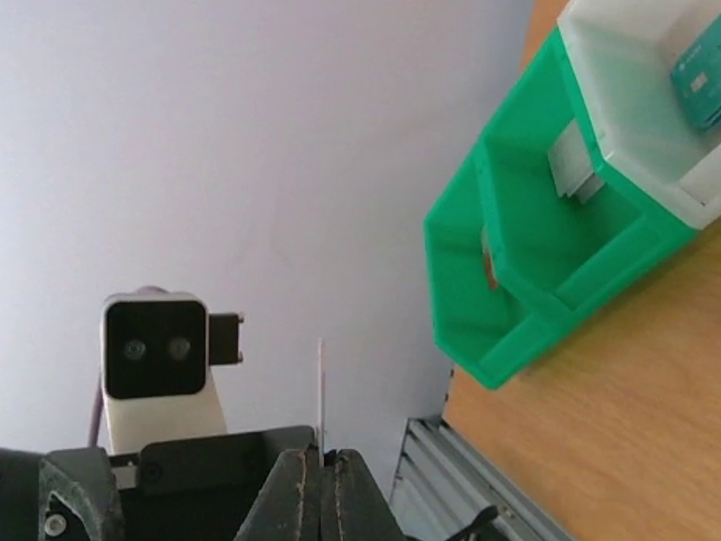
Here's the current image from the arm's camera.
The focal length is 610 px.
How far away from the viewer does the box at column 633, row 83 sit?
=> 0.409 m.
Please tell me the depth of the tray at column 508, row 286 as seen from the camera.
=> 0.467 m.
I'd like the distance from the camera to the spot at column 544, row 466.
=> 0.504 m.
Check which of the spot at column 362, row 220 and the spot at column 592, row 158 is farther from the camera.
=> The spot at column 362, row 220.
From this vantage point, how far off is the spot at column 457, row 61?
=> 0.708 m.
